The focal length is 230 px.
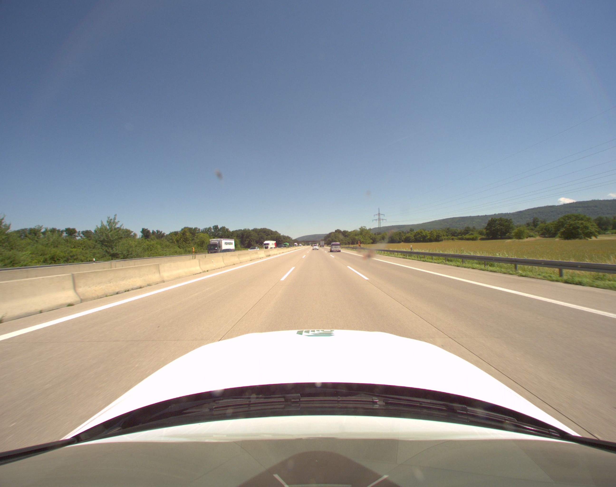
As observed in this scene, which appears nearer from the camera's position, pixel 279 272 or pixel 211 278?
pixel 211 278

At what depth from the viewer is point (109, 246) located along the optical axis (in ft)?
118

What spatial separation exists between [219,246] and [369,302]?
4722 centimetres

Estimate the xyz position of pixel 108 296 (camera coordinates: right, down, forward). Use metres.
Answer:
(-6.42, 1.70, 7.26)

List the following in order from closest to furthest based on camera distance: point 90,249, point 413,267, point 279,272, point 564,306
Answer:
point 564,306, point 279,272, point 413,267, point 90,249

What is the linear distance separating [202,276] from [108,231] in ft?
115

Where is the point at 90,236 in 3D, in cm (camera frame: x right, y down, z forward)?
(-3341, -80, 3470)

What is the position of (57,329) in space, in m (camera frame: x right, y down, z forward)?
(-4.87, 1.65, 4.41)

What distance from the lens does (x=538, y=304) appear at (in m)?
5.52

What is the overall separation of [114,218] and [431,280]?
4550 cm

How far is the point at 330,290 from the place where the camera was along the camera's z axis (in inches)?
298

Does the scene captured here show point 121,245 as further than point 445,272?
Yes

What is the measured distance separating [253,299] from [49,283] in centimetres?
514

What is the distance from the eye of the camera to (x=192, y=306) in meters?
5.94

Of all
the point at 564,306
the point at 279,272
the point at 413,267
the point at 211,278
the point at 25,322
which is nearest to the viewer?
the point at 25,322

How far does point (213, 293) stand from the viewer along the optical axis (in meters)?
7.52

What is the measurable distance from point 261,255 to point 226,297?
73.4 ft

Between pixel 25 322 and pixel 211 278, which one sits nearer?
pixel 25 322

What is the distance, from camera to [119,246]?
121 ft

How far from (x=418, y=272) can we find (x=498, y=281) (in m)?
3.43

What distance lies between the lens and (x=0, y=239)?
25.4 m

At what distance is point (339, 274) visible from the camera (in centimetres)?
1164

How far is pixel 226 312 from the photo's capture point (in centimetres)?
525
